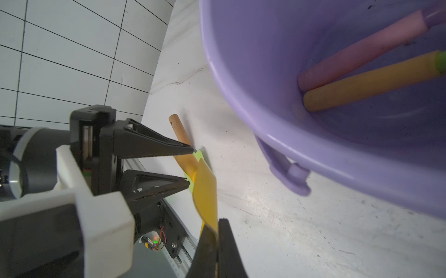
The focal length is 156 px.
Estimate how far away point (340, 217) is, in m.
0.183
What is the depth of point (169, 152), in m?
0.155
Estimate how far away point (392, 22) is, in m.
0.167
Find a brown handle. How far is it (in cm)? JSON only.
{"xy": [178, 130], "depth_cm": 34.3}
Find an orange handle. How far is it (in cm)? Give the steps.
Pixel: (374, 79)
Edge pixels: (372, 70), (379, 93)
Size in pixels = √((379 - 372)² + (93 - 70)²) = 24 px
Physical size ≈ 2.0 cm
Distance = focal length · physical size / size in pixels = 156 · 2.0 / 24 = 13.0 cm
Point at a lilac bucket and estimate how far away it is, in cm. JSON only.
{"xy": [242, 84], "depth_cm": 7.7}
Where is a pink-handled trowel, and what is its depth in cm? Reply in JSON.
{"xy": [361, 48], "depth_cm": 14.6}
